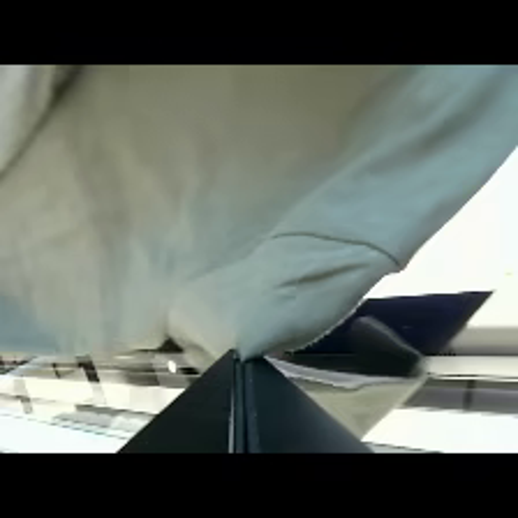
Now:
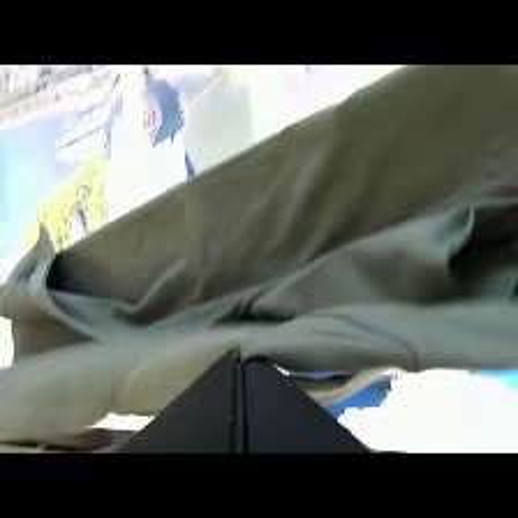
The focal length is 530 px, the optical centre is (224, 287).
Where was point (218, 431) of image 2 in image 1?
on the gripper
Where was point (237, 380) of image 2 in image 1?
on the gripper
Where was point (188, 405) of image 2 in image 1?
on the gripper
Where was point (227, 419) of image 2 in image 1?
on the gripper
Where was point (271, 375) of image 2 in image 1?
on the gripper
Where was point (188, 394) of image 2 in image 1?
on the gripper
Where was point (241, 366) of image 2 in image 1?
on the gripper
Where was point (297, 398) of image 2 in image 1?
on the gripper
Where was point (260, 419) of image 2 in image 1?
on the gripper
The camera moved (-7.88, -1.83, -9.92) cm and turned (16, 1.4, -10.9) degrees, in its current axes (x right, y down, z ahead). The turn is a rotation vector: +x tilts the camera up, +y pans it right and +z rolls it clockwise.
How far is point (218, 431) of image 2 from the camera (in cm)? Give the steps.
Same point in image 1: it moves with the camera, so can't triangulate
Depth ≈ 11.2 cm
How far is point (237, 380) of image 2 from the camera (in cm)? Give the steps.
Same point in image 1: it moves with the camera, so can't triangulate
Depth ≈ 14.1 cm
